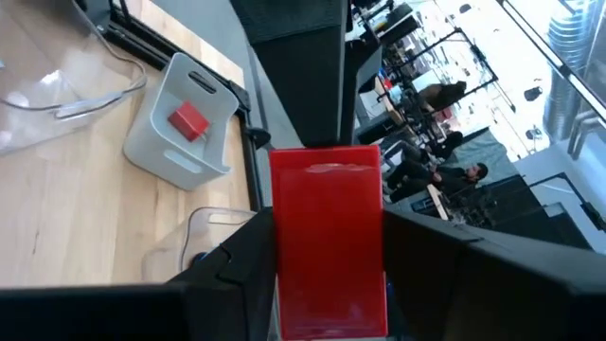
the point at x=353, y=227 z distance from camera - 4 in
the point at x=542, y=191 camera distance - 125 in
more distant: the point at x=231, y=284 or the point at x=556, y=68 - the point at x=556, y=68
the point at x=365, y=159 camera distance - 4 in
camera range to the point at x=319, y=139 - 4 in
